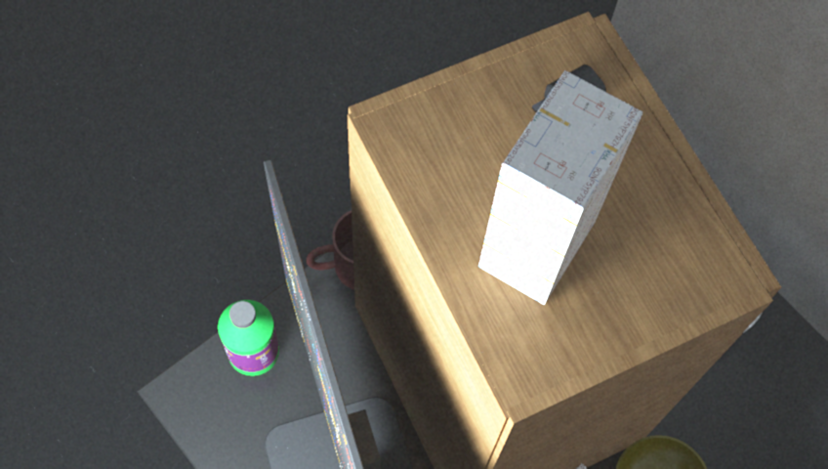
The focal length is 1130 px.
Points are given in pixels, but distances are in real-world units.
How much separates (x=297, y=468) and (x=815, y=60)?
79.6 cm

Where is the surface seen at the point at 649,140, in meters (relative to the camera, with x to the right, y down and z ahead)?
(0.215, -0.086, 1.033)

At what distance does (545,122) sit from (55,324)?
1.83 m

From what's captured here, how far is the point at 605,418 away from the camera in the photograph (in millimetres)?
1131

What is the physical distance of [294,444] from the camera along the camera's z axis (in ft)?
4.63

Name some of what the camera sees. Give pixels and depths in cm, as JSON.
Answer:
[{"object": "box", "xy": [556, 185], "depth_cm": 79.3}]

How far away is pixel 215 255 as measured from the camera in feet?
8.14

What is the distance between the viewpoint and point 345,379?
57.42 inches

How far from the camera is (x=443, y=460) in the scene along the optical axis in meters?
1.32

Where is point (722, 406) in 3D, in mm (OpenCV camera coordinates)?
(398, 223, 1461)

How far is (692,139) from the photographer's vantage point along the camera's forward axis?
5.433ft

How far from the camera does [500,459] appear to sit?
3.456ft

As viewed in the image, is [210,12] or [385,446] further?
[210,12]

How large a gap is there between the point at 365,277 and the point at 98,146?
1.45m

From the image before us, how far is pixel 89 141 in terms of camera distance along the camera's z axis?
2.58 metres

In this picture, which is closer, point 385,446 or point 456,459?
point 456,459

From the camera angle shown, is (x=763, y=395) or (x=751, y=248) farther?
(x=763, y=395)

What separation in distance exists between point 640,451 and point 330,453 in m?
0.39
